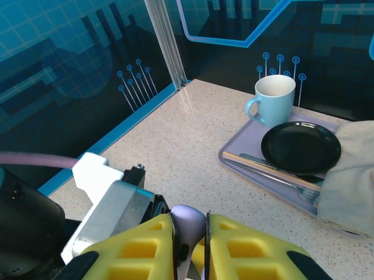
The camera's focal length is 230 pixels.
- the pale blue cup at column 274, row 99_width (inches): 3.7
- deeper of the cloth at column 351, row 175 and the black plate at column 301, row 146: black plate
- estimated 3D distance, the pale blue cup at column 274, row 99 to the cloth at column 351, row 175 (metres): 0.196
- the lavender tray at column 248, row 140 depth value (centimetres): 54.0
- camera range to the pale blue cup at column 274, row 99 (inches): 18.7
